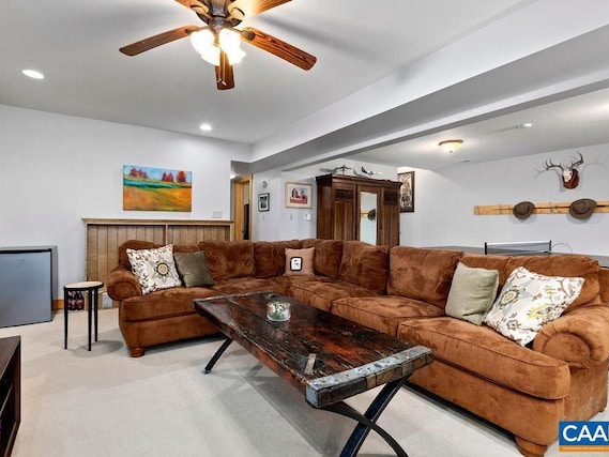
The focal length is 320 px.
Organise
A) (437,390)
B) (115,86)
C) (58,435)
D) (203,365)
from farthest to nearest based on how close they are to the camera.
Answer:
(115,86) > (203,365) > (437,390) > (58,435)

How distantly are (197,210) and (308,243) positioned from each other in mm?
1946

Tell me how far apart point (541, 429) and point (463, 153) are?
4831 mm

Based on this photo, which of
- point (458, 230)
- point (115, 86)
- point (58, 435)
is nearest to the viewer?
point (58, 435)

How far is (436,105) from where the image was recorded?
2.84m

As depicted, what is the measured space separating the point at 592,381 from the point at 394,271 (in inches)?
58.6

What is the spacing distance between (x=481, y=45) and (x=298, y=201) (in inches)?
144

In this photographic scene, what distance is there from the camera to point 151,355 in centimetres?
256

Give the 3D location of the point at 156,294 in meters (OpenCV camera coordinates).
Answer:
(-1.27, 0.57, 2.66)

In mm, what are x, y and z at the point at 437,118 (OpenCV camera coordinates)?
(1296, -1082, 3176)

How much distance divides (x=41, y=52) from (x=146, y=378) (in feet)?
8.77

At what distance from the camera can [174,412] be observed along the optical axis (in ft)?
5.89

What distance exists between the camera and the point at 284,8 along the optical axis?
2011 millimetres

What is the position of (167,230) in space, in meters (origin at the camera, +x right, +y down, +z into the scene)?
(-1.98, 0.03, 4.47)

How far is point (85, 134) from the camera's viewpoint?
13.2ft

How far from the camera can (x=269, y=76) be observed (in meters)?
2.89

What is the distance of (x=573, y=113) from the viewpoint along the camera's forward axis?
3621 millimetres

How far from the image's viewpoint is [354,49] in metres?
2.48

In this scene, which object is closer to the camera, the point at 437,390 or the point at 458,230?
the point at 437,390

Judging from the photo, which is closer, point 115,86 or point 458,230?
point 115,86

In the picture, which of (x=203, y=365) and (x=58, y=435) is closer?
(x=58, y=435)

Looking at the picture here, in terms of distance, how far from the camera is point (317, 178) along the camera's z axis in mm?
5504

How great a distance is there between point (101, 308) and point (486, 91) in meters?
4.66
